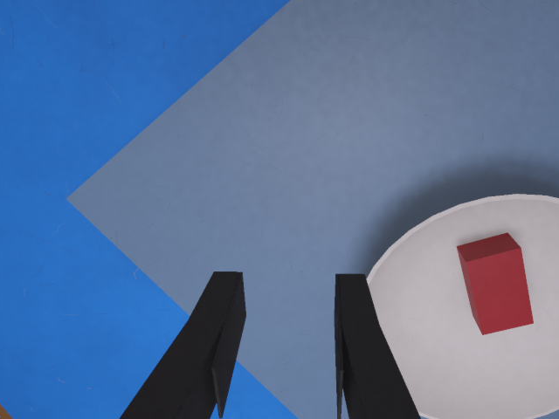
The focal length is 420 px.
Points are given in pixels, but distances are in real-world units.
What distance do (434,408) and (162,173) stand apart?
0.858 feet

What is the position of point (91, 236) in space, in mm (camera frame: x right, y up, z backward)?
(-136, -19, -317)

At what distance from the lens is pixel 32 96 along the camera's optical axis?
0.916ft

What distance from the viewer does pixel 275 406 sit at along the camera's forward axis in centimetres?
36.7

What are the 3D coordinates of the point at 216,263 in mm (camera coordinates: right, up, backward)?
(-46, -39, -313)

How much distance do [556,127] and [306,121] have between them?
0.511 ft

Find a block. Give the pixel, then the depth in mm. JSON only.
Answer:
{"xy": [496, 283], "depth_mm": 265}

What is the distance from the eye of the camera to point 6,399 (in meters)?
0.395

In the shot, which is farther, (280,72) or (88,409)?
(88,409)

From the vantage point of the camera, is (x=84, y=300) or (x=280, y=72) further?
(x=84, y=300)

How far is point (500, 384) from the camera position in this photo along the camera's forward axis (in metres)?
0.309

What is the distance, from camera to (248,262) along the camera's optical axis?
1.018 ft

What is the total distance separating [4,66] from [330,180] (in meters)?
0.215

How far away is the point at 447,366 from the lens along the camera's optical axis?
12.48 inches

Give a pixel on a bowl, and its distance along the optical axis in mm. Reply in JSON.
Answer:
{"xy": [521, 362], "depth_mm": 307}

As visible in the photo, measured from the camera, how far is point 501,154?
0.849ft

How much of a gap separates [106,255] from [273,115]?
166mm

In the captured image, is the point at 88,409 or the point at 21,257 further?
the point at 88,409

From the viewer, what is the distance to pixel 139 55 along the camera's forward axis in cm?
26.1
